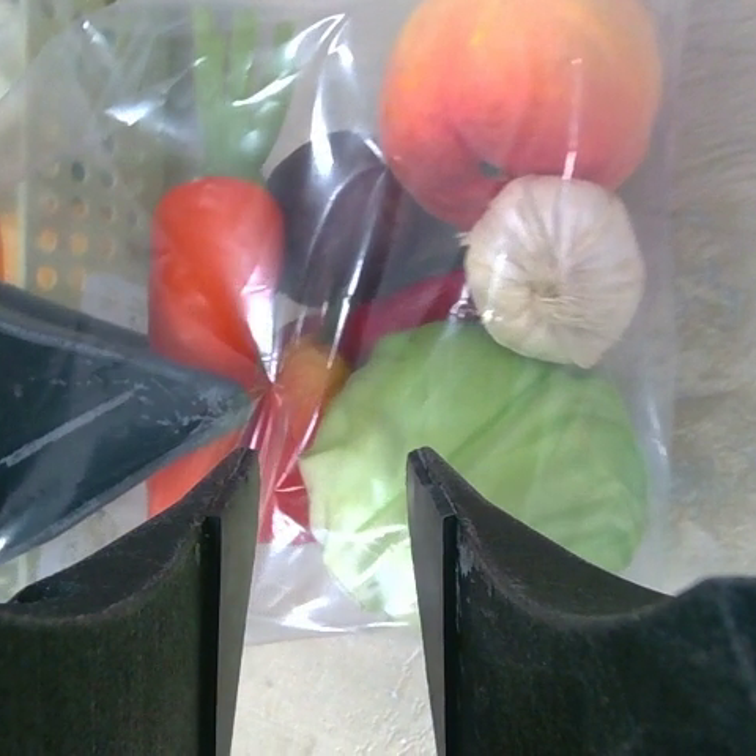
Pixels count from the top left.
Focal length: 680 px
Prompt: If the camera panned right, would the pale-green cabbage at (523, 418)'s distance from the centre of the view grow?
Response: no

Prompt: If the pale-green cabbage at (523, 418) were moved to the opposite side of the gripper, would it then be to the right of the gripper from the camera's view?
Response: no

